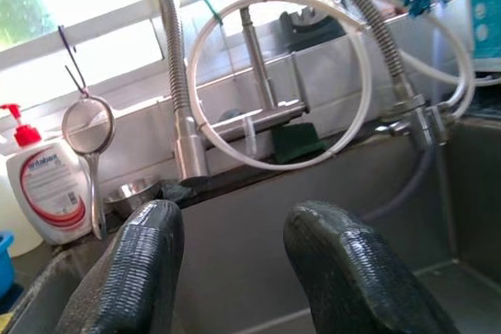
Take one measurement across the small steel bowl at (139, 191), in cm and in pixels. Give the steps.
Physical size ≈ 8.0 cm
Edge pixels: (109, 211), (158, 179)
Apparent size = √((158 - 109)² + (211 - 179)²) = 59 px
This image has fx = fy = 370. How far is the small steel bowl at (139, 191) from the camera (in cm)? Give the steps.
Distance from the camera = focal length × physical size / apparent size = 370 × 8.0 / 59 = 50.2 cm
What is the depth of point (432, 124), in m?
0.36
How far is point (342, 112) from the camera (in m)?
0.53
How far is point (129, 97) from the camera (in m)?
0.56
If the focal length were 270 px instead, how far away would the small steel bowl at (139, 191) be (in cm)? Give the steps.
Distance from the camera = focal length × physical size / apparent size = 270 × 8.0 / 59 = 36.6 cm
